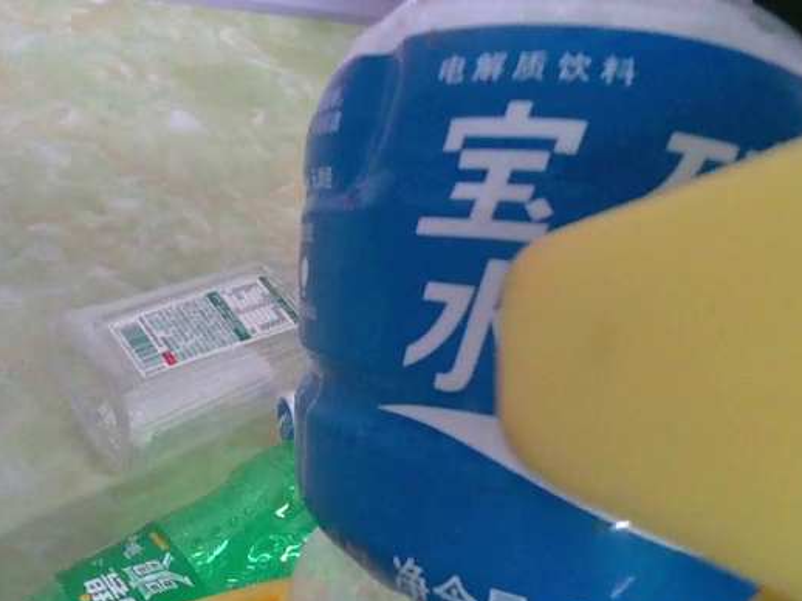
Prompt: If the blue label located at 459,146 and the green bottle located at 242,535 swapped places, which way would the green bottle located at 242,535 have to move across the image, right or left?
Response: right

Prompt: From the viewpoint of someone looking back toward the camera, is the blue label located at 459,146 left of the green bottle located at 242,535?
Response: yes

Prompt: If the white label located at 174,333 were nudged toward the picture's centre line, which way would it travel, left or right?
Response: right

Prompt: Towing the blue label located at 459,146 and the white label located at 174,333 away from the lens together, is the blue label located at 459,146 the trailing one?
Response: yes

